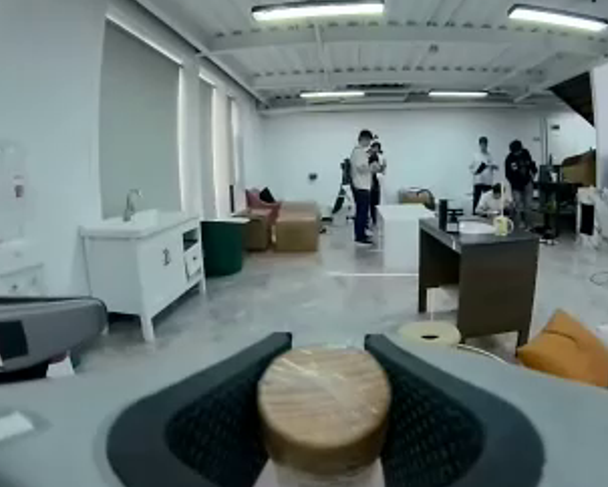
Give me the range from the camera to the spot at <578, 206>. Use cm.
329.8cm.
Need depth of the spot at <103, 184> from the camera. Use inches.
89.1in.
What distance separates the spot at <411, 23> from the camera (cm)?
281.5cm.
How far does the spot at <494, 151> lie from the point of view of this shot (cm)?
466.9cm.
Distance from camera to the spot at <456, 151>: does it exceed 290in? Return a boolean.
False
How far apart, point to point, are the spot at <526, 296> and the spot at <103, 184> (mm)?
3077mm.
